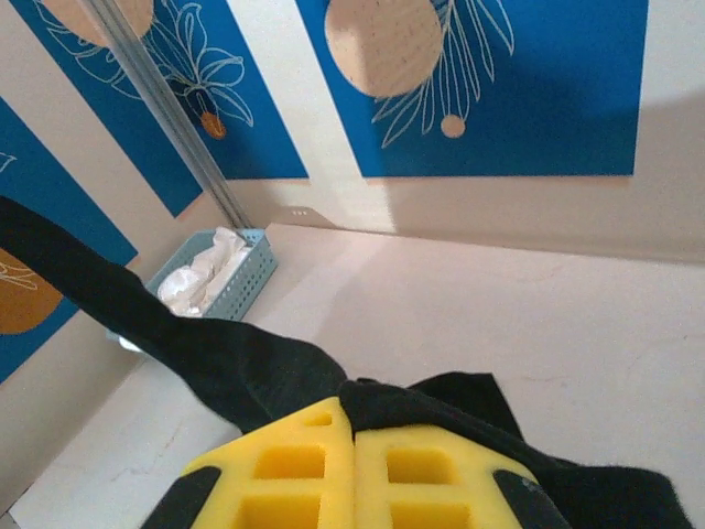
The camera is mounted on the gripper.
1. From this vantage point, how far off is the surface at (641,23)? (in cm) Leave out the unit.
43.8
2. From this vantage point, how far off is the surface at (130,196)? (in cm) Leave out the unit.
84.7
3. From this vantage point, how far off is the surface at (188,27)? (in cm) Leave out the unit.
72.1
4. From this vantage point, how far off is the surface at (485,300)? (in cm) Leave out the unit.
65.2
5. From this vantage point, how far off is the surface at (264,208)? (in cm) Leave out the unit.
100.2
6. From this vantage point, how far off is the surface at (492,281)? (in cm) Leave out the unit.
67.2
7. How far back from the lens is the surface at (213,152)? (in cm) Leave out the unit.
94.1
